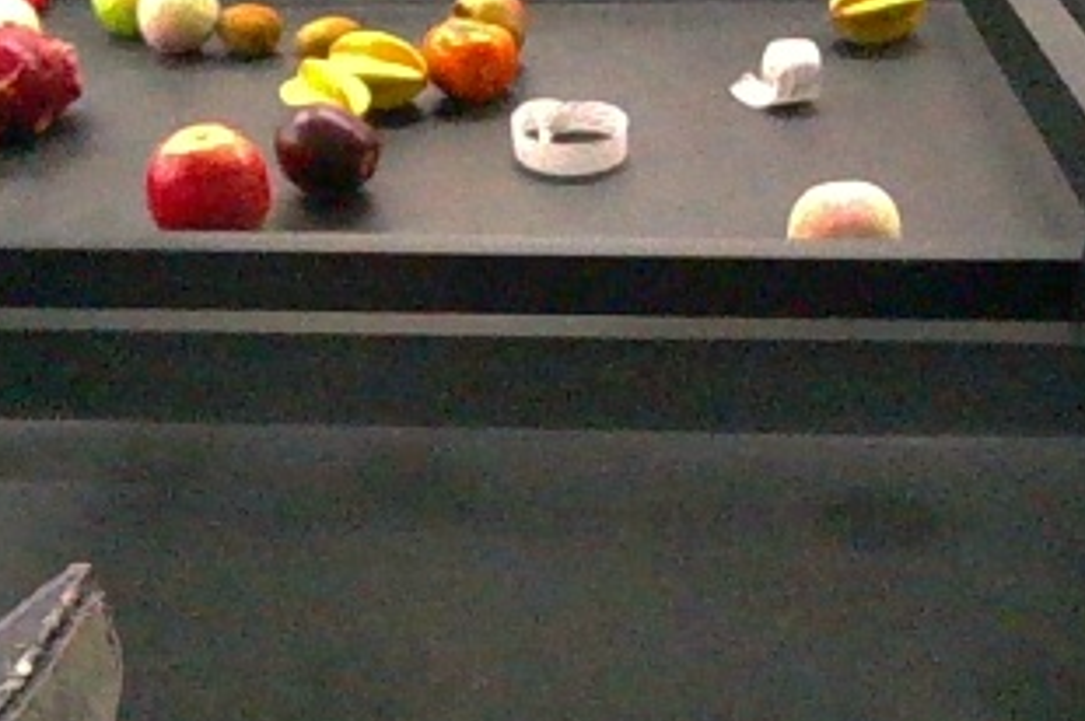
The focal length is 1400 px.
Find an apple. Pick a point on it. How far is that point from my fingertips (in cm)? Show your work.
Where the fingertips would meet: at (650, 599), depth ~ 10.0 cm
Apple: at (208, 180), depth ~ 103.1 cm
Ahead = object depth - fingertip depth = 103.1 - 10.0 = 93.1 cm
Right of the fingertips ~ -25.4 cm
Down from the fingertips ~ -10.1 cm
Straight-line distance = sqrt(ahead**2 + right**2 + down**2) = sqrt(93.1**2 + (-25.4)**2 + (-10.1)**2) = 97.0 cm
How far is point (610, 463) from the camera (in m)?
0.831
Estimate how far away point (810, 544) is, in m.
0.766
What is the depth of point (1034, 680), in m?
0.679
